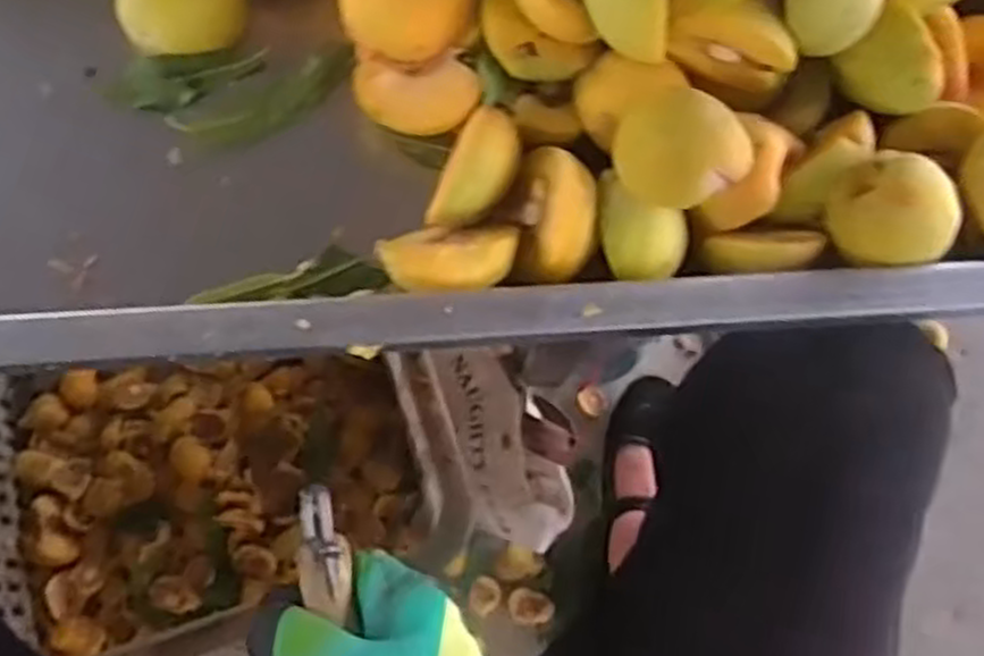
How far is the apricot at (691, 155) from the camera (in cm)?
40.1
